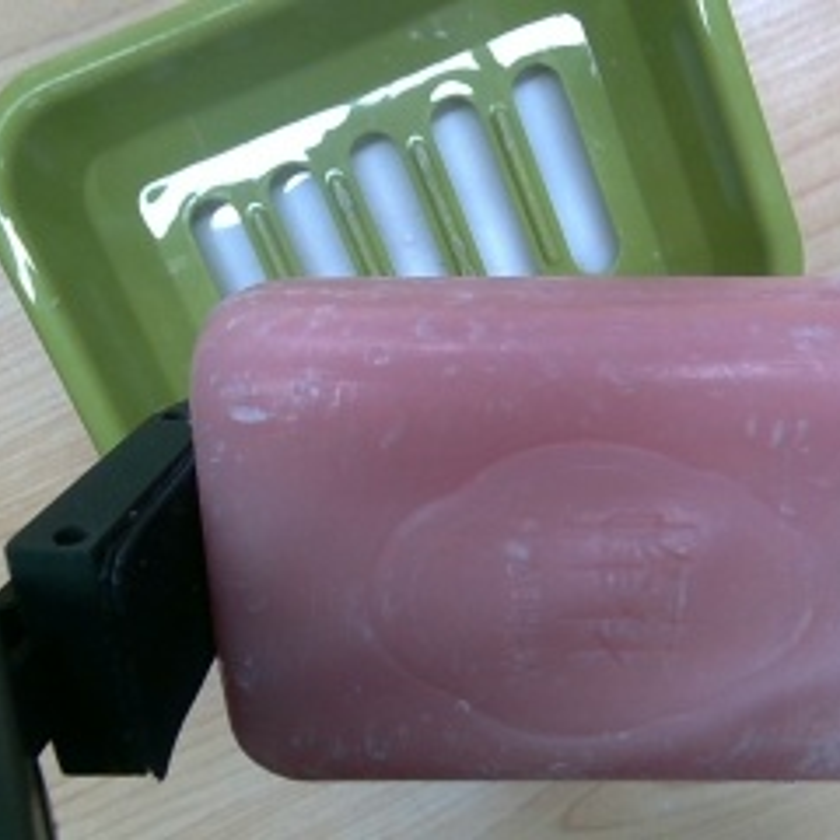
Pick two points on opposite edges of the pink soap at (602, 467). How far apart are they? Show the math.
Physical span ≈ 5.0 cm
Endpoints: (602, 281), (602, 775)
Span in pixels = 775 - 281 = 494 px
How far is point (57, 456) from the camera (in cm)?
16.9
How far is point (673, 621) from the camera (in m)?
0.072
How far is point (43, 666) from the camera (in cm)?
6.6
